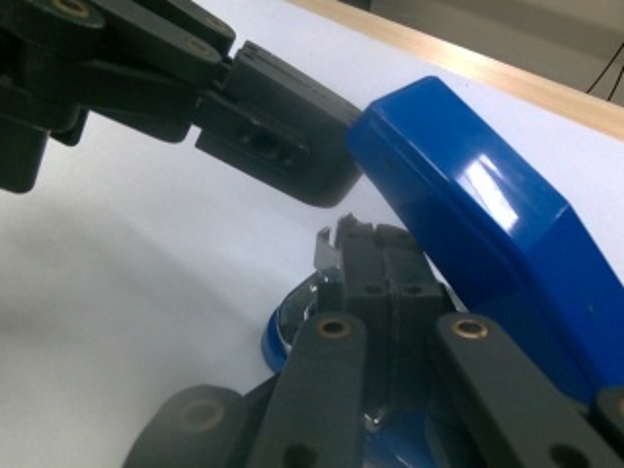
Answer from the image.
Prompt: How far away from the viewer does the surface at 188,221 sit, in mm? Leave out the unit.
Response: 180

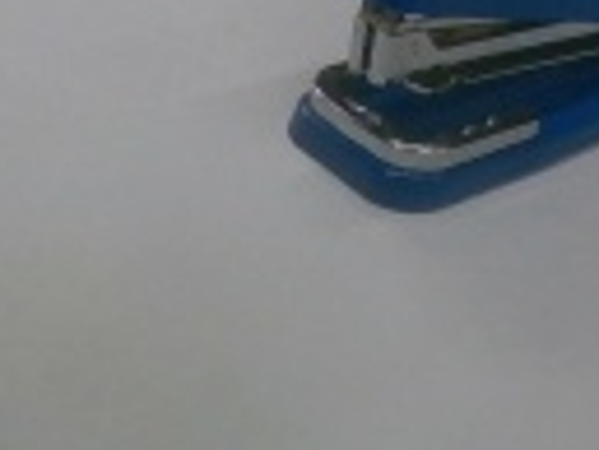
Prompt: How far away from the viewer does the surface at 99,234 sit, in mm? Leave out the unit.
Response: 248

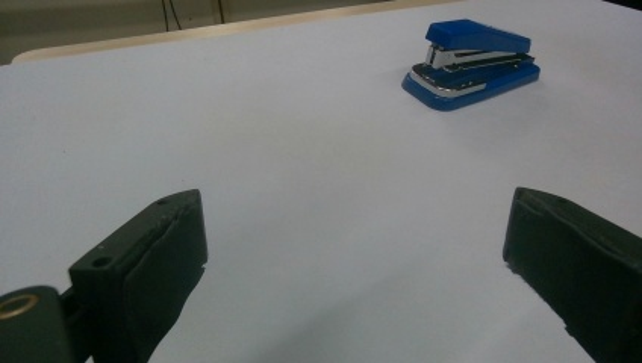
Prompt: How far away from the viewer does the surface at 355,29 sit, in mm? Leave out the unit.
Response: 395

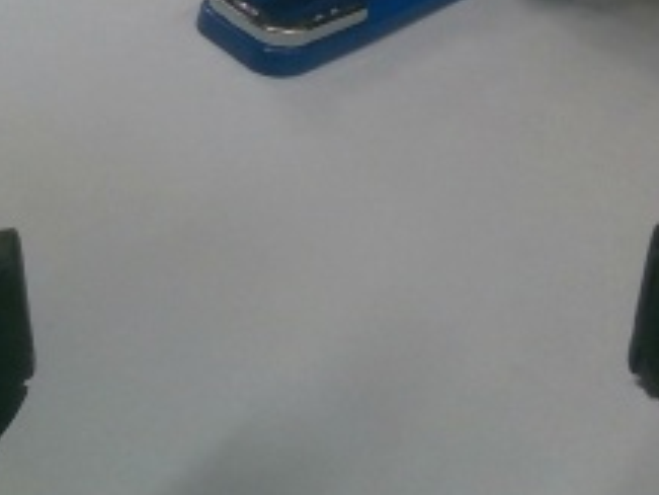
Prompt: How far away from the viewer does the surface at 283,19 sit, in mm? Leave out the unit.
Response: 244

